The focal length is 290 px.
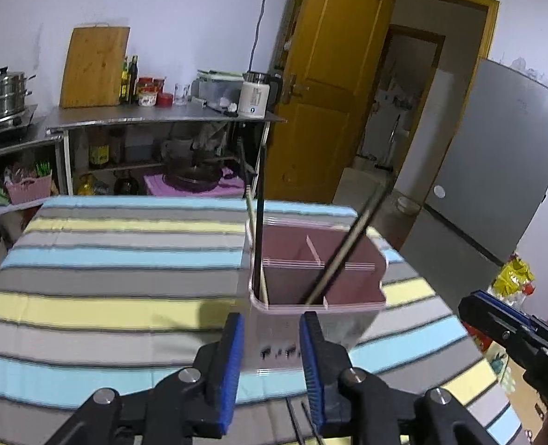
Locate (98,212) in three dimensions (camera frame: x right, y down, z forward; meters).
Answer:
(-0.336, -0.026, 0.477)

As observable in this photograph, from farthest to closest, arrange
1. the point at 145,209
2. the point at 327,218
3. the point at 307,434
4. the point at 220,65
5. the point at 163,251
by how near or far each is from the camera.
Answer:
1. the point at 220,65
2. the point at 327,218
3. the point at 145,209
4. the point at 163,251
5. the point at 307,434

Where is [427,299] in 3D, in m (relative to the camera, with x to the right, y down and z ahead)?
(0.274, 0.132, 0.444)

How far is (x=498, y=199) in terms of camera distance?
90.2cm

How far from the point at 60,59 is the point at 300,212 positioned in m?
1.413

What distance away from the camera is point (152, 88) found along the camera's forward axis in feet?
4.279

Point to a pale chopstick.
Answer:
(253, 230)

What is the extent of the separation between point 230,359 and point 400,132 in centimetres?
424.9

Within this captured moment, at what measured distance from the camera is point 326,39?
1.446 meters

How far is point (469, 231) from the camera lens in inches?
40.28

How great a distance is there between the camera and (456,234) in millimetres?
1068

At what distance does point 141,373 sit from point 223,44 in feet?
5.668

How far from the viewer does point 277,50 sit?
1681 millimetres

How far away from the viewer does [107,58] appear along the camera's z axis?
42.34 inches

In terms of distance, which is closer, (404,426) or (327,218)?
(404,426)

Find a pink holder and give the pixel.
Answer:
(360, 305)

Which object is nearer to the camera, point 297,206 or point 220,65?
point 297,206

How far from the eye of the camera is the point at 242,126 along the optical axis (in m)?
1.739

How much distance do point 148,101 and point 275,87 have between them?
2.135 feet
